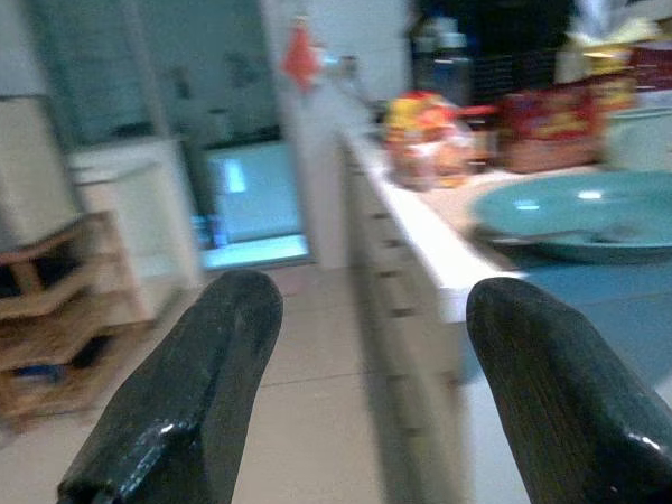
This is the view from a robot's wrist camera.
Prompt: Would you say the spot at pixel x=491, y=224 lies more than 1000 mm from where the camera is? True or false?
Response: False

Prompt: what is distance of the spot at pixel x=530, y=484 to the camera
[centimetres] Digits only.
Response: 7.7

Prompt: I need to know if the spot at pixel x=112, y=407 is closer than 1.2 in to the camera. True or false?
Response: False

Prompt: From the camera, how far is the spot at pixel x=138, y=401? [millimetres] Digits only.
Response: 61

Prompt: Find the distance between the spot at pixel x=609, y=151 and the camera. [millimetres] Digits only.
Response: 621

